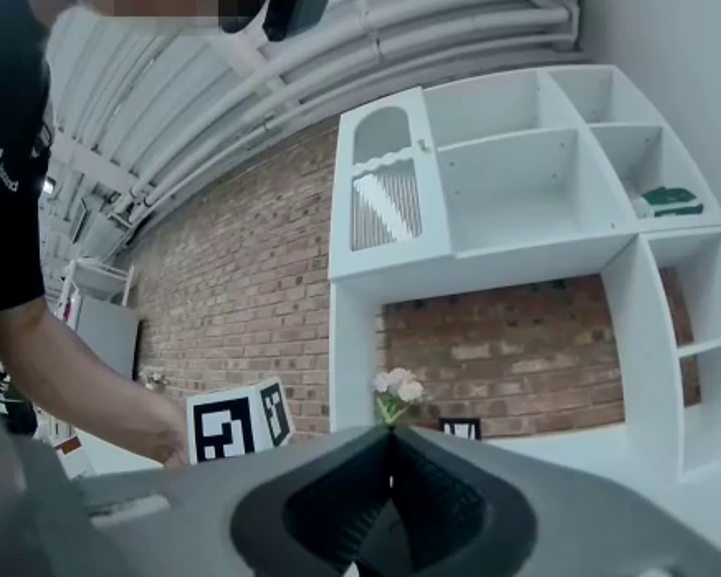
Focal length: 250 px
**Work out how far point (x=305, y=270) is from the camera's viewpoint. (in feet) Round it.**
4

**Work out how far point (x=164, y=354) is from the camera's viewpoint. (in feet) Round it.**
5

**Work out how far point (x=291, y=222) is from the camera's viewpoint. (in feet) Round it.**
4

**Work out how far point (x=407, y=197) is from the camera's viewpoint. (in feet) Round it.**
2

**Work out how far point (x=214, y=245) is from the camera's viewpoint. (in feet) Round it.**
5

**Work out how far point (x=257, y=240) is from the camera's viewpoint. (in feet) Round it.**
5

